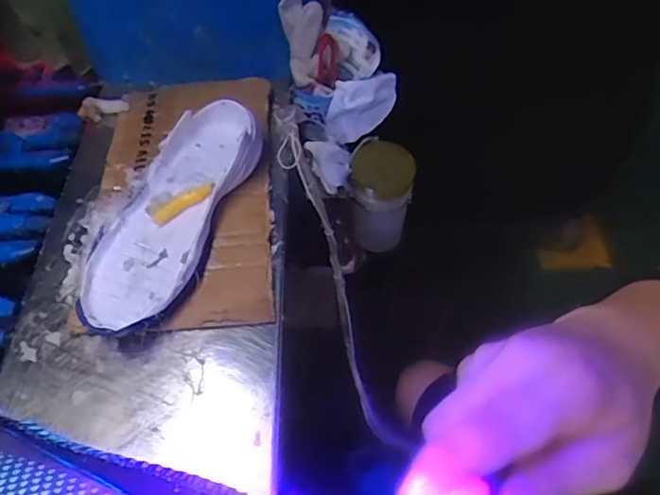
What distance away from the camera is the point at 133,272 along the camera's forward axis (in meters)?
0.50

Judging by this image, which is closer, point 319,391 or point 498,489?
point 498,489

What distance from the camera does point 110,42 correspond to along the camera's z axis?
67.1 centimetres

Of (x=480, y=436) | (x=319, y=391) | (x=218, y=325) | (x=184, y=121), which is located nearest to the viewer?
(x=480, y=436)

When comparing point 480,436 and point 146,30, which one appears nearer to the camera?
point 480,436

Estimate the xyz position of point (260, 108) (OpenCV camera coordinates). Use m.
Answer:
(-0.082, -0.165, 0.658)

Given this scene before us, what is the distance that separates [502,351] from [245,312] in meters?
0.30

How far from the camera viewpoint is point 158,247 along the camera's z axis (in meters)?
0.52

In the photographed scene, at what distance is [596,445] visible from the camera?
0.660 ft

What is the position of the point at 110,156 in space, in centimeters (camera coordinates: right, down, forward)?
(-24.6, -10.2, 62.2)

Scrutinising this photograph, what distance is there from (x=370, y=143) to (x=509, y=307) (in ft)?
3.57

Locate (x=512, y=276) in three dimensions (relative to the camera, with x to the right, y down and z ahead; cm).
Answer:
(50.6, 8.0, 154.6)

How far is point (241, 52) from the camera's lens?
674mm

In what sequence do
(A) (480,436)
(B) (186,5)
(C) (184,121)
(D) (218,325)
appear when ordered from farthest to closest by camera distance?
(B) (186,5) > (C) (184,121) > (D) (218,325) > (A) (480,436)

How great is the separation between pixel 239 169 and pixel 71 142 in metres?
0.28

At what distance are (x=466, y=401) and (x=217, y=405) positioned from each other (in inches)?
11.20

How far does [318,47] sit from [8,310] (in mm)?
428

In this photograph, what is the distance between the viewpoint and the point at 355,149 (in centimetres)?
69.0

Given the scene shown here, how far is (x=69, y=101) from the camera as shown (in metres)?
0.80

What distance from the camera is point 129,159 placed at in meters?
0.62

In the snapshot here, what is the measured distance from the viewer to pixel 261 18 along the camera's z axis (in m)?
0.63

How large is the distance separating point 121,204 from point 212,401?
0.799ft

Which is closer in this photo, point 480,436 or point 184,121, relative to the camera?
point 480,436
